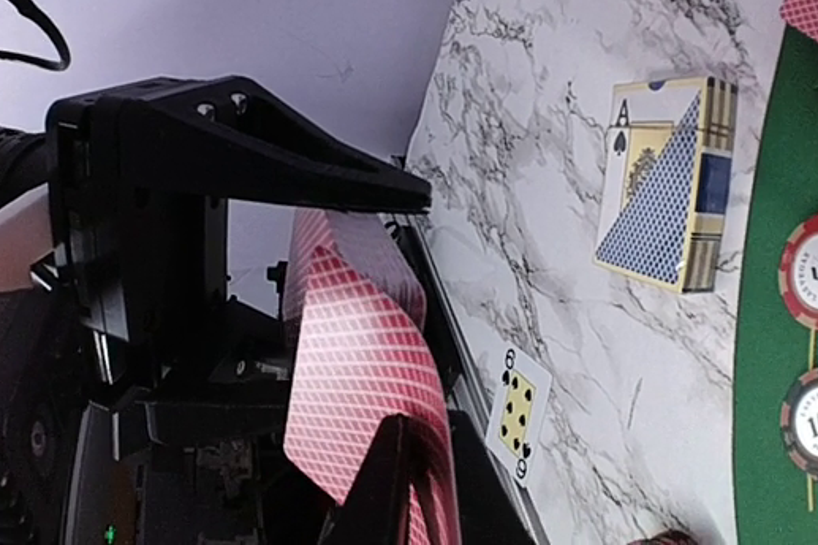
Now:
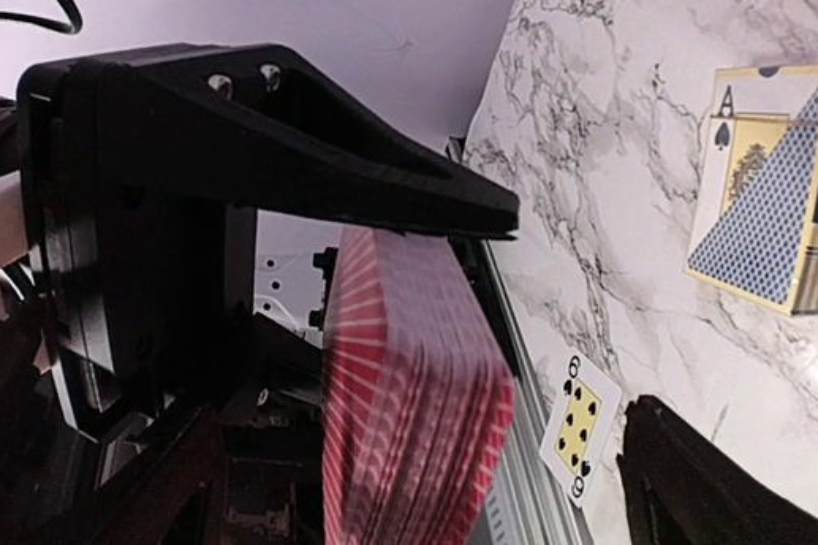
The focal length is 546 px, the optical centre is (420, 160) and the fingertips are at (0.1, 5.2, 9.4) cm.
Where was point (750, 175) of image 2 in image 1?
[643, 175]
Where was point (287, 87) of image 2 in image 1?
[251, 110]
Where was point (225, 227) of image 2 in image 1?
[204, 225]
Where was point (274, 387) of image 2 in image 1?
[249, 359]
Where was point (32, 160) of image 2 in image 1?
[59, 175]
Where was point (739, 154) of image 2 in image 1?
[634, 158]
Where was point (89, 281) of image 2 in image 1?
[109, 267]
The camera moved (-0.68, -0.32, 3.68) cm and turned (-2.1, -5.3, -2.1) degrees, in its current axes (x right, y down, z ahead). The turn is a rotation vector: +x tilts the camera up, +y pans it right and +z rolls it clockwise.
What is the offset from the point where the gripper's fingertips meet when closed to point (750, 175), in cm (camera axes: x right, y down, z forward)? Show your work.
Same point in image 1: (643, 175)
Lens distortion: too large to triangulate
Depth by eye ≈ 18.6 cm
Right of the camera ≈ 12.9 cm
Down from the camera ≈ 0.6 cm
Offset = (right, down, depth) − fingertips = (12.9, 0.6, 18.6) − (0.1, 5.2, 9.4) = (12.8, -4.6, 9.2) cm
Between the fingers? no
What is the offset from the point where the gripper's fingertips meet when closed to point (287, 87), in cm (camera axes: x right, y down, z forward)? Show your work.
Same point in image 1: (251, 110)
Lens distortion: too large to triangulate
Depth by eye ≈ 12.7 cm
Right of the camera = (x − centre x) × depth / focal length = (287 − 420) × 12.7 / 546 = -3.1 cm
Down from the camera = (y − centre y) × depth / focal length = (87 − 160) × 12.7 / 546 = -1.7 cm
Offset = (right, down, depth) − fingertips = (-3.1, -1.7, 12.7) − (0.1, 5.2, 9.4) = (-3.2, -6.9, 3.3) cm
Between the fingers? no
